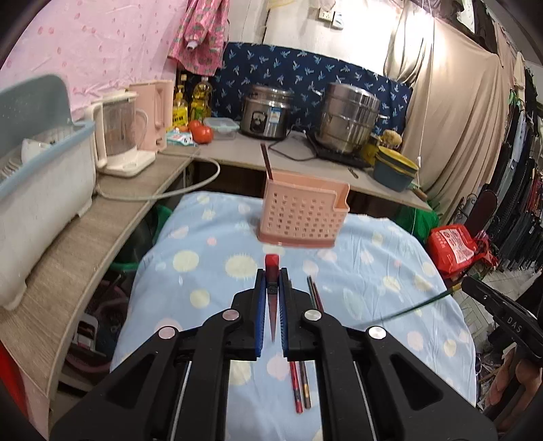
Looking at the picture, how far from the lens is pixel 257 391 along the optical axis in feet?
0.699

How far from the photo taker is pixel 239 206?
0.500 m

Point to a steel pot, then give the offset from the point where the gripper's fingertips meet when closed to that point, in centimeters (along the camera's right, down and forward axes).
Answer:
(350, 119), offset (33.9, -47.3, 65.6)

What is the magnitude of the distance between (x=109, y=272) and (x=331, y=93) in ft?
3.576

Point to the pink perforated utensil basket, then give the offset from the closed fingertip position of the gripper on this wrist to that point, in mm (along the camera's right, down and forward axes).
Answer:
[302,214], offset (62, -47, 293)

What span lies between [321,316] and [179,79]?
122.3cm

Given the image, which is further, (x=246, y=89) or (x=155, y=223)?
(x=246, y=89)

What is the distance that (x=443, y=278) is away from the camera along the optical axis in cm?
82.8

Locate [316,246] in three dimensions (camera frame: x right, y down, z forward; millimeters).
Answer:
(104, 61, 478)

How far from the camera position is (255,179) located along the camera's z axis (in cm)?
88.0

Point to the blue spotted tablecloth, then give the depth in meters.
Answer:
(210, 271), 0.366 meters

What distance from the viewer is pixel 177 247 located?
39.1cm

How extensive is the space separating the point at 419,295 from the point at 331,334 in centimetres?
49.0

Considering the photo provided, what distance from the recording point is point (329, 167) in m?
0.857

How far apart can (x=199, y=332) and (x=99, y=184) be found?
563mm

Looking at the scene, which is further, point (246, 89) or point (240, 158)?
point (246, 89)

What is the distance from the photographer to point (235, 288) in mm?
348

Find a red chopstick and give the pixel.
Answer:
(272,262)

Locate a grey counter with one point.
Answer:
(85, 244)

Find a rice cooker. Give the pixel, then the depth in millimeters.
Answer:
(266,112), 869 millimeters

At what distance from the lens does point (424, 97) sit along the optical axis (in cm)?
79.1

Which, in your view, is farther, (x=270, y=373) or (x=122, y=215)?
(x=122, y=215)

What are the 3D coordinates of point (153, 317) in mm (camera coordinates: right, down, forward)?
(-187, 154, 265)
